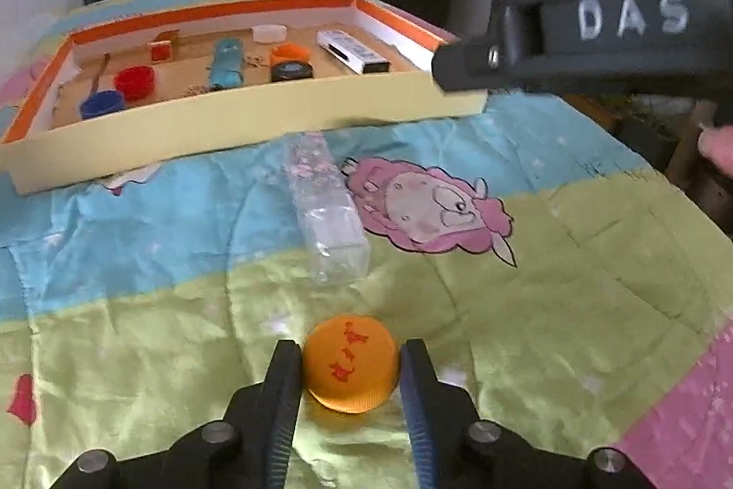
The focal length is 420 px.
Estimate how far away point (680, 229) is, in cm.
20.6
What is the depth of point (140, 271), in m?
0.151
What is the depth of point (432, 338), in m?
0.143
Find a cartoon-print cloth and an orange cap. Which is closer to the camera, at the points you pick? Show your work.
Cartoon-print cloth: pixel (563, 285), depth ≈ 16.5 cm
Orange cap: pixel (351, 356), depth ≈ 11.4 cm
Depths: 11.4 < 16.5
Closer: orange cap
